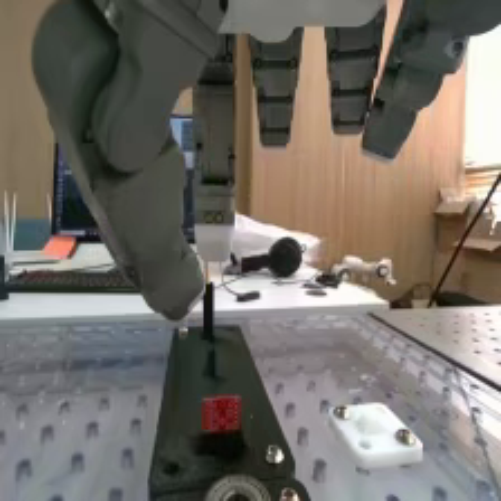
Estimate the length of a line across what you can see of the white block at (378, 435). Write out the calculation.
Real size ≈ 4.1 cm
Opposite edges: (338, 439), (411, 432)
Size in the image = sqrt((411 - 338)^2 + (439 - 432)^2) = 73 px
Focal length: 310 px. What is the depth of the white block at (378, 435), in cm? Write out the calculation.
Depth = focal length * real size / size in the image = 310 * 4.1 / 73 = 17.4 cm
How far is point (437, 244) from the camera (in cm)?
305.9
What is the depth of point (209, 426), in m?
0.161
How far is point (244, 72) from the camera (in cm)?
269.7
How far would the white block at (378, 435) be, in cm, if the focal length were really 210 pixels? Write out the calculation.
Depth = focal length * real size / size in the image = 210 * 4.1 / 73 = 11.8 cm
